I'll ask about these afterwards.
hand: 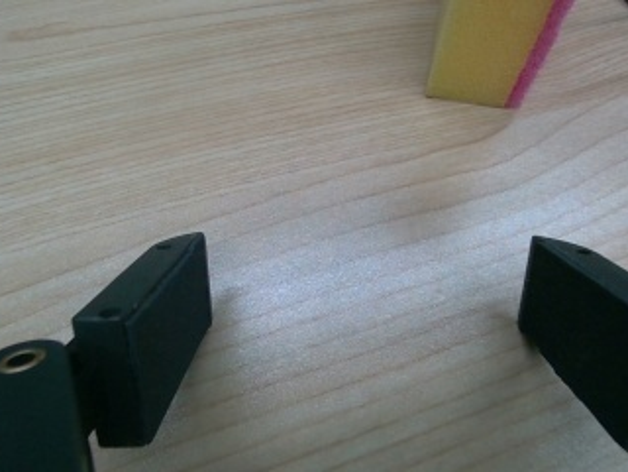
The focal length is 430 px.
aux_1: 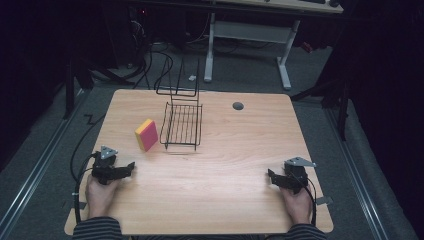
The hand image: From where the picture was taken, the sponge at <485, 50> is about 12.1 cm away.
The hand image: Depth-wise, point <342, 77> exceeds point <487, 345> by 4.4 cm.
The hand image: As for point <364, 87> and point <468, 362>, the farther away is point <364, 87>.
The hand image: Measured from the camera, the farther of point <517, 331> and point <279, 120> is point <279, 120>.
